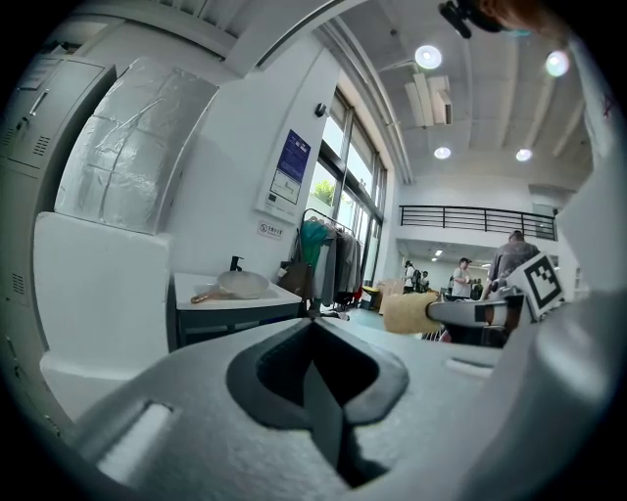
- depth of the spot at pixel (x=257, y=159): 3.4 feet
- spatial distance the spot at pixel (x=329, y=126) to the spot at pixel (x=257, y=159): 6.6 feet
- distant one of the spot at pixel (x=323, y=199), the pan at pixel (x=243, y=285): The spot at pixel (x=323, y=199)
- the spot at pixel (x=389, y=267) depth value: 15.1 feet
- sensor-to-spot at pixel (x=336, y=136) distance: 7.8 feet
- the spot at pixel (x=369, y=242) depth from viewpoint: 12.1 feet
